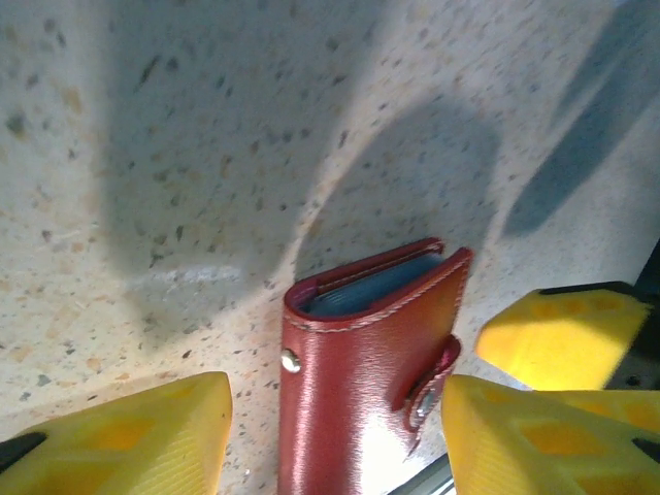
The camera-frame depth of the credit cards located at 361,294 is five inches.
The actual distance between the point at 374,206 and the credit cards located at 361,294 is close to one inch.
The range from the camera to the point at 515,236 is eight inches.
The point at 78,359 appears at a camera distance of three inches.
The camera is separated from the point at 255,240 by four inches.
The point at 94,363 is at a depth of three inches.
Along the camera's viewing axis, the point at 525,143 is seven inches out.
